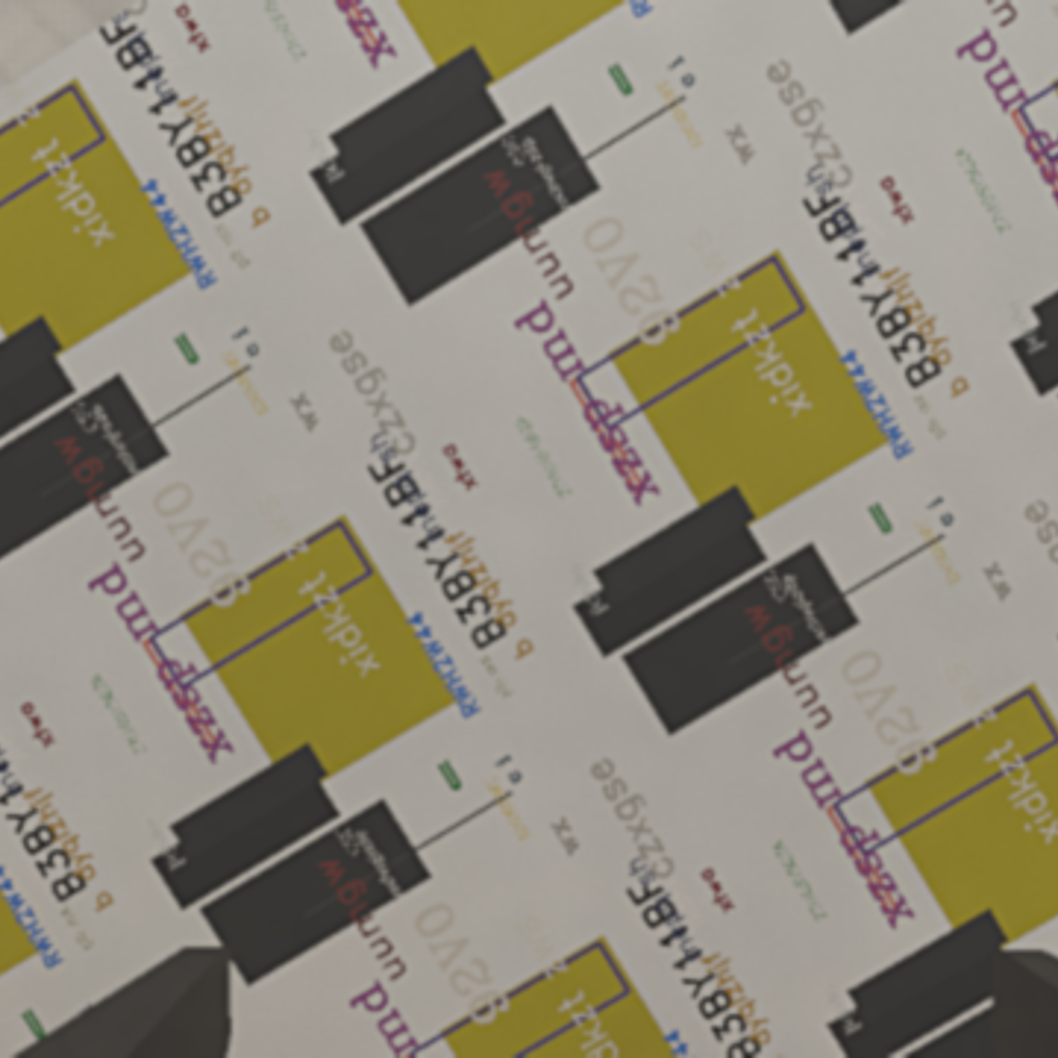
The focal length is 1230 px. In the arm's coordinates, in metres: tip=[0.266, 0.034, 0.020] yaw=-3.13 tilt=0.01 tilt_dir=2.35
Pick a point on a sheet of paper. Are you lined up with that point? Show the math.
Sheet of paper: at (559, 533)
Going straight down, the gripper lands at: (586, 876)
Gap right in the image ≈ -0.004 m
Gap up in the image ≈ 0.043 m
Image right, in the arm's axes = (cos(yaw), sin(yaw)) = (cos(-3.13), sin(-3.13)) = (-1.000, -0.012)
Image up, in the arm's axes = (-sin(yaw), cos(yaw)) = (0.012, -1.000)
Move = gap right × image right + gap up × image up = -0.004 × (-1.000, -0.012) + 0.043 × (0.012, -1.000) = (0.005, -0.043) m
Target = tip + move = (0.266, 0.034) + (0.005, -0.043) = (0.271, -0.009) m
Distance to move = √(0.005² + (-0.043)²) = 0.043 m
Lined up (within 0.02 m)? 0.043 ≥ 0.02, so no
